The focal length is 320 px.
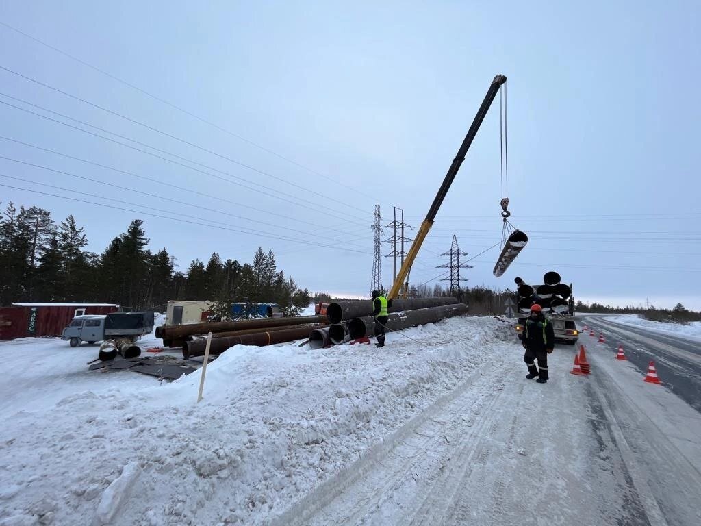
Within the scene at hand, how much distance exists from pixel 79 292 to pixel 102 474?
50.7 m

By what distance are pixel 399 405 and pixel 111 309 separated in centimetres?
3430

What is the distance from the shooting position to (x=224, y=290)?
84.7ft

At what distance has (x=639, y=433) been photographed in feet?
15.6

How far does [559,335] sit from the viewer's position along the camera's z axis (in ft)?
43.1

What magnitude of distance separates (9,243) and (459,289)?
165ft

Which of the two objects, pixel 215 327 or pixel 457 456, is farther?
pixel 215 327

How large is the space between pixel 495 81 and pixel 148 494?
689 inches

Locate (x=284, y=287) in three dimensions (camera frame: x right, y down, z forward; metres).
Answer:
(-6.88, 2.60, 33.34)

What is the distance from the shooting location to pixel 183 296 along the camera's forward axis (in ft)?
208

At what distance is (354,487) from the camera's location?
335 centimetres

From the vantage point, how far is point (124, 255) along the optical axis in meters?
44.6

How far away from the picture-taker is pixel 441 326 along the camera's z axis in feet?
52.1

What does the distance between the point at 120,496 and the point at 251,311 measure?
24.2 metres

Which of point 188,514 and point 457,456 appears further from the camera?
point 457,456

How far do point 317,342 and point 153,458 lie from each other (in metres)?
7.61

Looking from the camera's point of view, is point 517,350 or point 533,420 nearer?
point 533,420

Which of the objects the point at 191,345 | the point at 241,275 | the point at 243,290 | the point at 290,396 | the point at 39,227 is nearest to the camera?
the point at 290,396

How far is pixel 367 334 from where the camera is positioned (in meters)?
11.1

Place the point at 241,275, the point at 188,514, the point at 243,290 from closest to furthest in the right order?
the point at 188,514 < the point at 243,290 < the point at 241,275

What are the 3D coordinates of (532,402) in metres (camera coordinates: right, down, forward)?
(3.38, 2.59, 5.95)

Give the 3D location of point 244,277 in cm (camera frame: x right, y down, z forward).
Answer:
(-908, 120, 2748)

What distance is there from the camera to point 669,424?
16.9 feet
